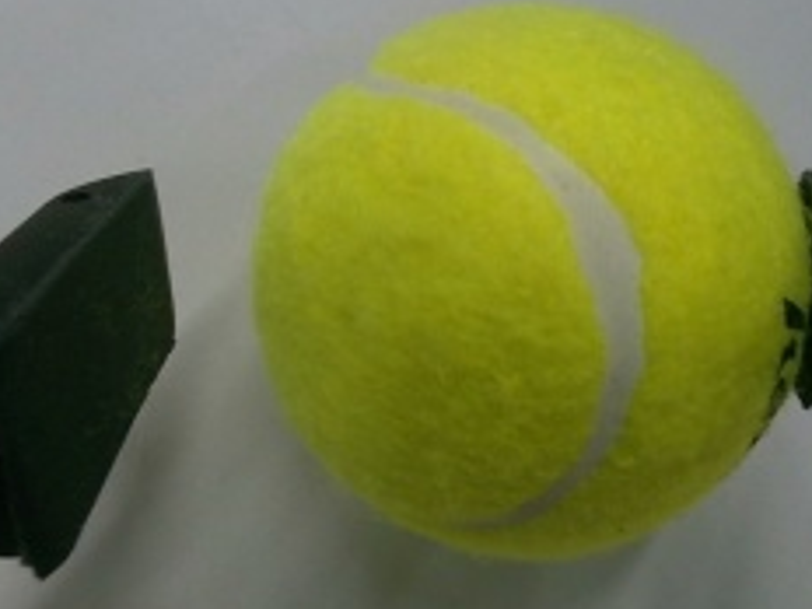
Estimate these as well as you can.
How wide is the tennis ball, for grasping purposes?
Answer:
Roughly 2.2 inches.
